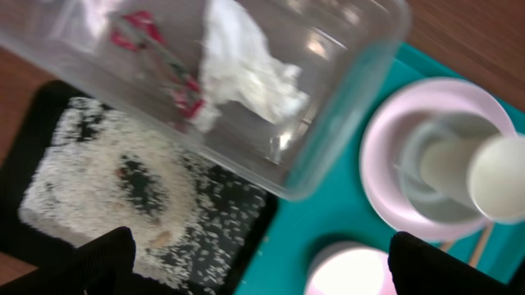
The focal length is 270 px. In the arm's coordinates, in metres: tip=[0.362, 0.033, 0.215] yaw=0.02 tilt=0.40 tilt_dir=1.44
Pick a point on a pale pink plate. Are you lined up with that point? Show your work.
Pale pink plate: pixel (436, 95)
Going straight down, the gripper lands at: (252, 180)
Offset right in the image: about 0.219 m
Offset up in the image: about 0.085 m
Image right, in the arm's axes = (cos(yaw), sin(yaw)) = (cos(0.02), sin(0.02)) = (1.000, 0.020)
Image up, in the arm's axes = (-sin(yaw), cos(yaw)) = (-0.020, 1.000)
Move = offset right * image right + offset up * image up = 0.219 * (1.000, 0.020) + 0.085 * (-0.020, 1.000) = (0.217, 0.089) m
Target = tip + move = (0.362, 0.033) + (0.217, 0.089) = (0.579, 0.122) m
Length of the move = sqrt(0.217^2 + 0.089^2) = 0.235 m
Lined up (within 0.02 m)? 0.235 >= 0.02, so no
